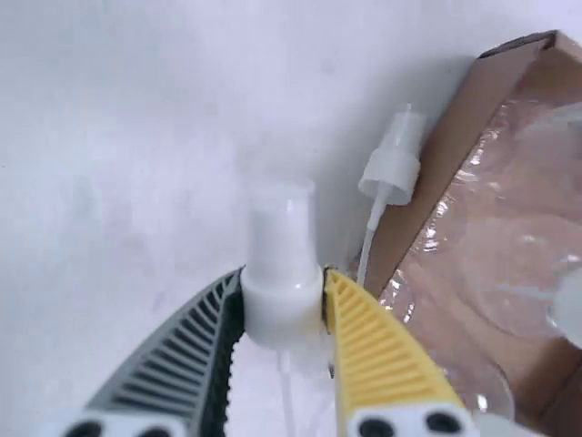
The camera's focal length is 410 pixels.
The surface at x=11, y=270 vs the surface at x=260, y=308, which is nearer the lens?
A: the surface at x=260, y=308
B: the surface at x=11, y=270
A
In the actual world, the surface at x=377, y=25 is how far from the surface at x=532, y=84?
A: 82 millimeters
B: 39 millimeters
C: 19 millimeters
A
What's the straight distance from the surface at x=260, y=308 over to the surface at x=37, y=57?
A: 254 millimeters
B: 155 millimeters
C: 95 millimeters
B
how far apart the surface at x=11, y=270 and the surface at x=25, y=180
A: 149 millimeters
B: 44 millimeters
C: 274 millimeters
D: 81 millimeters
B
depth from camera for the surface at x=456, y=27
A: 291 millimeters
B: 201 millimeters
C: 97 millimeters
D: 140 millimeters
B
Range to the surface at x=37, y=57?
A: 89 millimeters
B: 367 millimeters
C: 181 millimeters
C
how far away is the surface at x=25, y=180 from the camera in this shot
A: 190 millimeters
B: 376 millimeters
A
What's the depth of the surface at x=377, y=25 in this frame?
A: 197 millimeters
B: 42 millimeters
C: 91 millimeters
A
